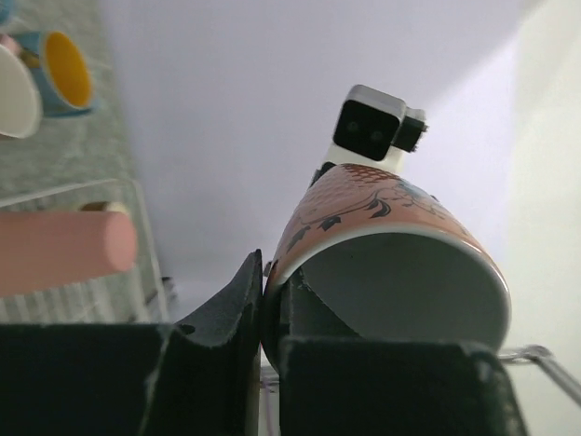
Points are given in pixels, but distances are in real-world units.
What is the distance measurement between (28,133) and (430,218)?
369 mm

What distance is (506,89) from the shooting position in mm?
781

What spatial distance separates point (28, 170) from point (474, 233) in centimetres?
89.0

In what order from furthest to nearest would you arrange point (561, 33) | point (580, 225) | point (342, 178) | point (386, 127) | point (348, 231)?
point (580, 225)
point (561, 33)
point (386, 127)
point (342, 178)
point (348, 231)

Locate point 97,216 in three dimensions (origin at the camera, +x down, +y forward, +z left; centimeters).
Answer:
(-0.1, 34.7, 18.5)

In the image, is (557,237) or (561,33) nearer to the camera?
(561,33)

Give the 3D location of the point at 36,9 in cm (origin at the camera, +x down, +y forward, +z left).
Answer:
(-30.7, 53.4, 37.4)

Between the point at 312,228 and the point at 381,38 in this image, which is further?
the point at 381,38

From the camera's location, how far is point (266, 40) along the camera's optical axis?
77.3 centimetres

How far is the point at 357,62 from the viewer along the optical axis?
0.779 m

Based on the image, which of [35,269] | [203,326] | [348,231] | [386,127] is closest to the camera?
[203,326]

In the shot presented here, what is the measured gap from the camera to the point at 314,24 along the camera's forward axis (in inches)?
30.02

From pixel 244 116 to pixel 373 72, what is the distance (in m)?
0.298

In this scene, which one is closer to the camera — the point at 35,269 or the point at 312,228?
the point at 312,228

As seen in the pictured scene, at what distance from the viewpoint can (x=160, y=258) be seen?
909mm

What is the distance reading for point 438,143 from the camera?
32.21 inches

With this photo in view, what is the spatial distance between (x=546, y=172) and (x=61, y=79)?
0.949m

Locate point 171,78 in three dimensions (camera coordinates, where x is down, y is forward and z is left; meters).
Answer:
(-0.306, 0.798, 0.261)

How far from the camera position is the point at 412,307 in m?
0.159

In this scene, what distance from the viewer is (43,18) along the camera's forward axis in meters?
0.546

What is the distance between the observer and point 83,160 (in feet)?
1.995

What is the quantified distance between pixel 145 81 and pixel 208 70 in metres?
0.142

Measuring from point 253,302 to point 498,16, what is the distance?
35.34 inches
